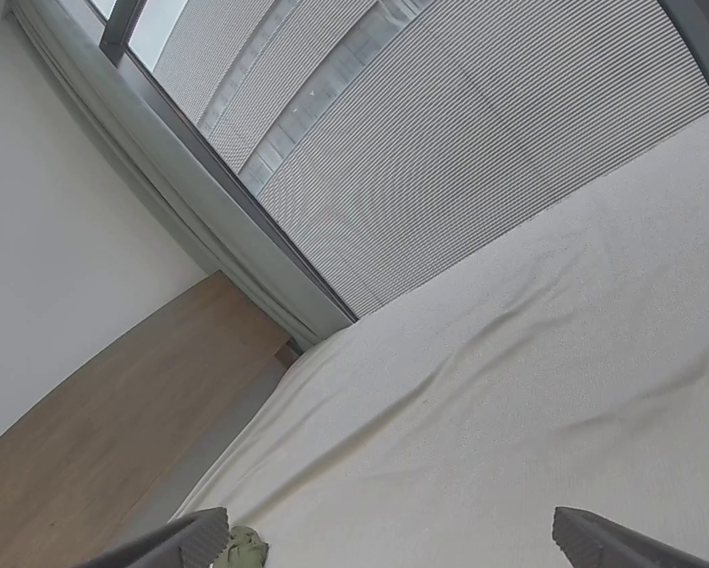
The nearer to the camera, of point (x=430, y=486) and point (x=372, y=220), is point (x=430, y=486).
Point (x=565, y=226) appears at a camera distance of 23in.
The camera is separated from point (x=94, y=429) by 31in.
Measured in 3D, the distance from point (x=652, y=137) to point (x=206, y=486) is 57in.
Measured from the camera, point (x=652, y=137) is 27in away.
